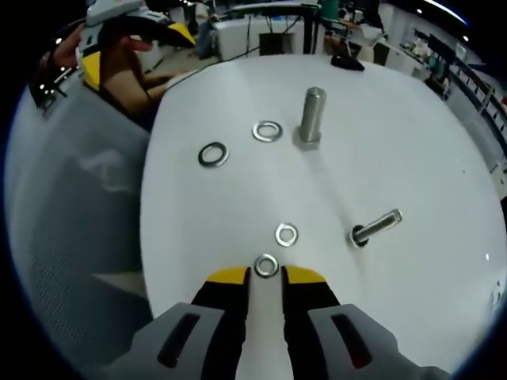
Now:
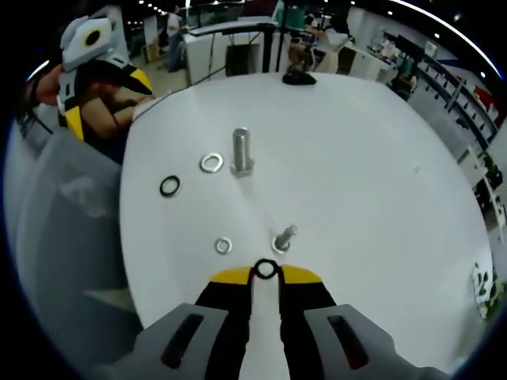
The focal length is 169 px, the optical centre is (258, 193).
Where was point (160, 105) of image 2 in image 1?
[198, 75]
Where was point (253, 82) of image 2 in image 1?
[301, 61]
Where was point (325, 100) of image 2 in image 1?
[377, 87]
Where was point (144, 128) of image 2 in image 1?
[180, 96]
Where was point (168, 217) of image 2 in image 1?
[208, 191]
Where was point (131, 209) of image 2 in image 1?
[157, 180]
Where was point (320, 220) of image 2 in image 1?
hidden
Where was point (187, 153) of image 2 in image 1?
[235, 120]
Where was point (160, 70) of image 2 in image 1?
[190, 57]
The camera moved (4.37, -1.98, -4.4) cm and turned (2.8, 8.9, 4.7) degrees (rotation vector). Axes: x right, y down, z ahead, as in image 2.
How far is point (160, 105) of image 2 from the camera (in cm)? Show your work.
Match in image 1: (198, 75)
Lens distortion: too large to triangulate
Depth by eye ≈ 33.2 cm
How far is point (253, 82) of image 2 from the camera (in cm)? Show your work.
Match in image 1: (301, 61)
Lens distortion: too large to triangulate
Depth by eye ≈ 39.1 cm
